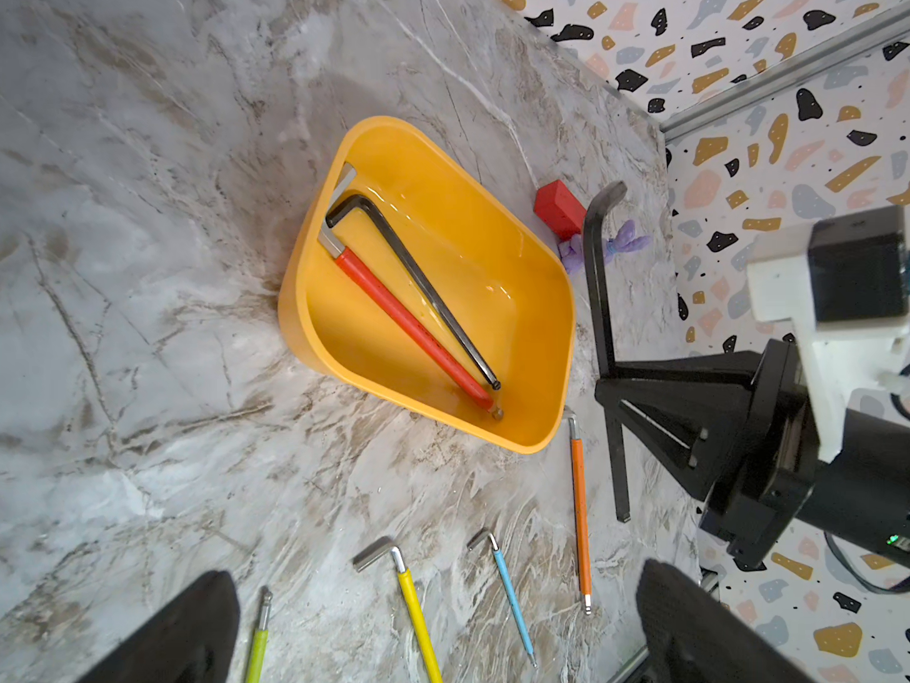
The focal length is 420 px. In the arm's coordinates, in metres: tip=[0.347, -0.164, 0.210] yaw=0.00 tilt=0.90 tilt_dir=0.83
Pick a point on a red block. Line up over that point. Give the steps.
Red block: pixel (560, 211)
Where the gripper would land: (216, 485)
Error right in the picture ~ 0.300 m
Error up in the picture ~ 0.235 m
Picture right, in the arm's axes = (cos(yaw), sin(yaw)) = (cos(0.00), sin(0.00)) = (1.000, 0.000)
Picture up, in the arm's axes = (-sin(yaw), cos(yaw)) = (0.000, 1.000)
Move = error right * picture right + error up * picture up = 0.300 * (1.000, 0.000) + 0.235 * (0.000, 1.000) = (0.300, 0.235) m
Goal = tip + move = (0.347, -0.164) + (0.300, 0.235) = (0.647, 0.071) m
Distance to move = sqrt(0.300**2 + 0.235**2) = 0.381 m
Lined up before the move (within 0.02 m)? 0.381 >= 0.02, so no
